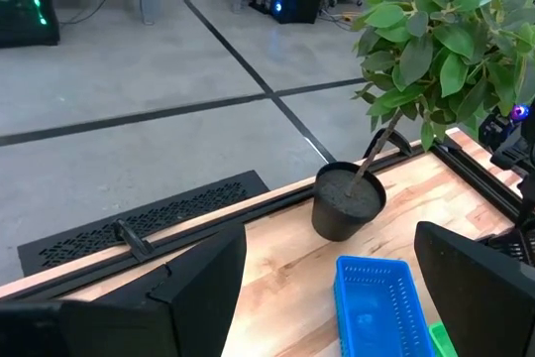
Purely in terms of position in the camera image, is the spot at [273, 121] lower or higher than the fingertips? Higher
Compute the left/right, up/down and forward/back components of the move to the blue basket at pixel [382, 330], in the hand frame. Right 0.106 m, down 0.303 m, forward 0.263 m
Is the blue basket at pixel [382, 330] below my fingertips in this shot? Yes
